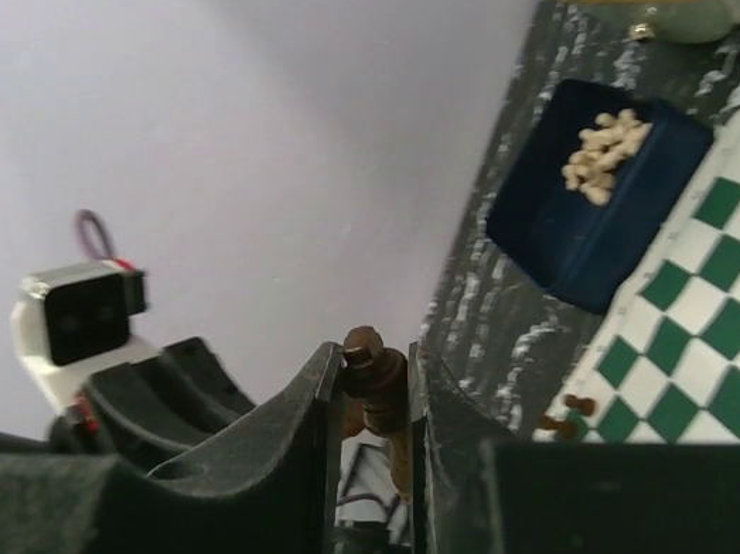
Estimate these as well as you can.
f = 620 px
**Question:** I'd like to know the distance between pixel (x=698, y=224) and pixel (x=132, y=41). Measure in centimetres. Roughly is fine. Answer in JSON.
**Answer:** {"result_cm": 67}

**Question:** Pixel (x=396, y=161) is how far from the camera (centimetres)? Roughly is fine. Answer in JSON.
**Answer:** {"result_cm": 88}

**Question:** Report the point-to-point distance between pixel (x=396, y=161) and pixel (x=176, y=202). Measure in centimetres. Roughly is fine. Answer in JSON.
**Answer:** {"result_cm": 30}

